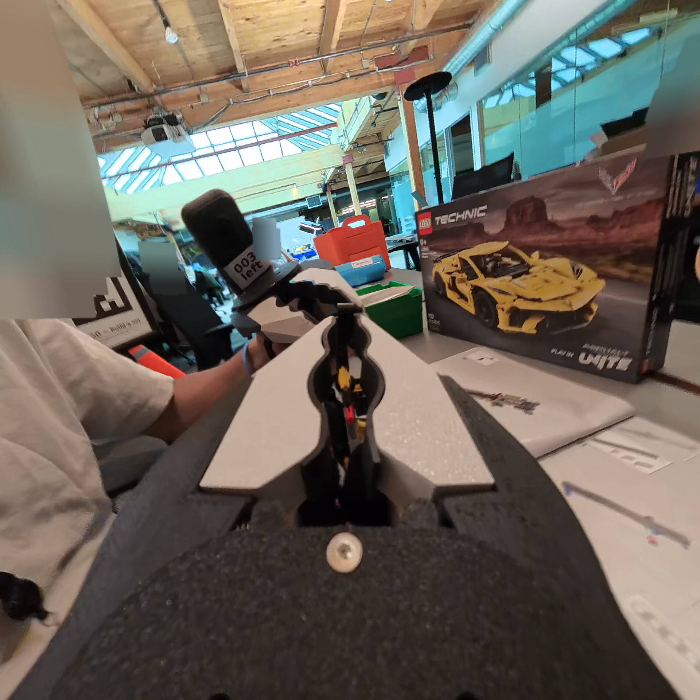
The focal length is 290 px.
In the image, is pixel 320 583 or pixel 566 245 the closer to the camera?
pixel 320 583

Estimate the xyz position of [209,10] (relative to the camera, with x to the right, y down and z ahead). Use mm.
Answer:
(-1496, -3619, 3133)

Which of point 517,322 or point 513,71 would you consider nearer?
point 517,322

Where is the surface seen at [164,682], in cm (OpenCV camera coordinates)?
(-2.4, 4.2, 3.7)

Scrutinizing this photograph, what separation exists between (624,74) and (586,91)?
1.358 feet

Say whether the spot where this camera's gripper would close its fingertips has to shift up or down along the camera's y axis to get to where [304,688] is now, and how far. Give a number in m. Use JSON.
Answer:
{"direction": "down", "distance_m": 0.058}

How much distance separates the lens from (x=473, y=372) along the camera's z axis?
1.578 feet

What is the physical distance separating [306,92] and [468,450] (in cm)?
601.1

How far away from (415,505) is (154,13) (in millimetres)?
5012

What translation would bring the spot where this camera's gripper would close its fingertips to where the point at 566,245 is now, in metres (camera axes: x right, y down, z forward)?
(0.282, -0.121, 0.229)

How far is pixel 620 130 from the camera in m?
1.54

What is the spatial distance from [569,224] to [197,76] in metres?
5.62

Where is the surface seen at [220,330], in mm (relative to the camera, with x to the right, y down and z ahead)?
(-566, -84, 1286)

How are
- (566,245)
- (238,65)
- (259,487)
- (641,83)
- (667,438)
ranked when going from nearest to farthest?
1. (259,487)
2. (667,438)
3. (566,245)
4. (641,83)
5. (238,65)

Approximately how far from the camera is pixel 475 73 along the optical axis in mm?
4825

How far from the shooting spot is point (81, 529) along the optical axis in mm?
324

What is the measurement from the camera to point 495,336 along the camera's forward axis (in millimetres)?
530

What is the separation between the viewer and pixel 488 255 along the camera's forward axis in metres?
0.49

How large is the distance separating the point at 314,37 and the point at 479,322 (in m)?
5.45

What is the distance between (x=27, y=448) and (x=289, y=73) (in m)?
5.78

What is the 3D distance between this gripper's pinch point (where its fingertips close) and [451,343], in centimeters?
50.1

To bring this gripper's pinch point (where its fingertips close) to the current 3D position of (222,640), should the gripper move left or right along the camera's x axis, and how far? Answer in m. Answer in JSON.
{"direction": "left", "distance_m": 0.017}

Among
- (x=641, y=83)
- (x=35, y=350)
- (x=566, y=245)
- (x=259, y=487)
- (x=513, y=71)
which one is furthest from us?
(x=513, y=71)

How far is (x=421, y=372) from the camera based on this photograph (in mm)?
97

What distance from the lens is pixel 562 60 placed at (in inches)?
146.38

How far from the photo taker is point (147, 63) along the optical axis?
11.833 feet
